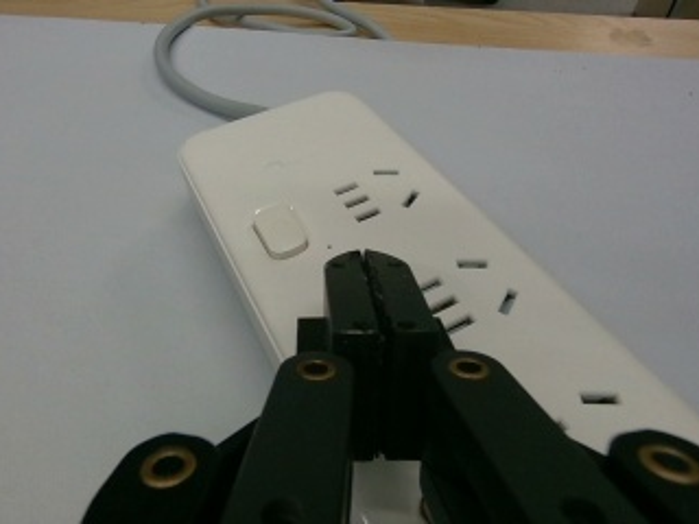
Tell me the distance from the viewpoint to pixel (562, 33). Use millimeters.
308 millimetres
From the camera's point of view, is pixel (601, 487) or pixel (38, 291) farther away?
pixel (38, 291)
What's the distance from my viewpoint to pixel (446, 73)? Use millimeters.
239 millimetres
